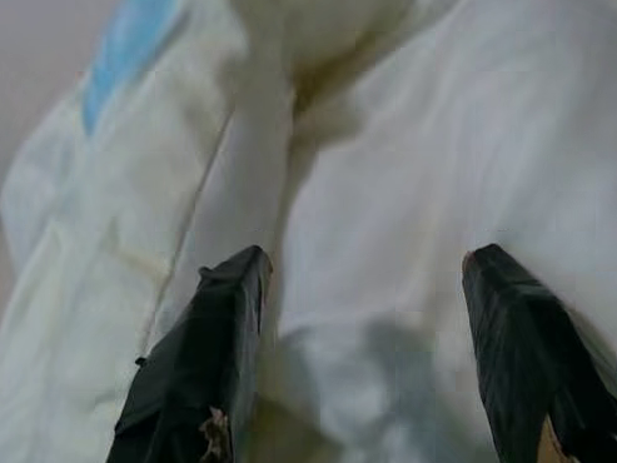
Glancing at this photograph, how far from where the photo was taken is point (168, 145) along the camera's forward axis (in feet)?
0.56

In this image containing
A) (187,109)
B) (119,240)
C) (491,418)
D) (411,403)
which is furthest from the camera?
(187,109)

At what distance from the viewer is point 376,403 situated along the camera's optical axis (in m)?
0.13

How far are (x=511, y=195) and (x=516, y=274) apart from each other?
34mm

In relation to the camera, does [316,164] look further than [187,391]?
Yes

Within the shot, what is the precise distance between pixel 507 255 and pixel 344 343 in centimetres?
5.3

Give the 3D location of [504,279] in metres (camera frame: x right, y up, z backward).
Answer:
(0.035, -0.008, -0.089)

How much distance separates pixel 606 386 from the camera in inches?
2.75

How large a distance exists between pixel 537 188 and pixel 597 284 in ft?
0.09

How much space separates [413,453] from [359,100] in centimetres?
16.5

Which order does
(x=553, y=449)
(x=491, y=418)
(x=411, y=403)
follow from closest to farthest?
(x=553, y=449)
(x=491, y=418)
(x=411, y=403)

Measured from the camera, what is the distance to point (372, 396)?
12.8 cm

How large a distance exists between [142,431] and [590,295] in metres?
0.08

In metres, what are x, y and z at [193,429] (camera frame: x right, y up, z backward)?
(-0.015, -0.026, -0.068)

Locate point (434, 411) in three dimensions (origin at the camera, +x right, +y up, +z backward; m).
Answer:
(0.030, -0.042, -0.119)

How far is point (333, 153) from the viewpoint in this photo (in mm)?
213

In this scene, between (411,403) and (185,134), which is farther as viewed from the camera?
(185,134)

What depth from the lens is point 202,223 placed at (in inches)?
6.08

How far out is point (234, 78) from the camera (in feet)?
0.61

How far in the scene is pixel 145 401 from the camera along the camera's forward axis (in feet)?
0.23

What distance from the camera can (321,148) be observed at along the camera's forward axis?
0.22 meters

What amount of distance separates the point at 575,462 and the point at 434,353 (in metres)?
0.06

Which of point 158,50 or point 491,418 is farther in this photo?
point 158,50
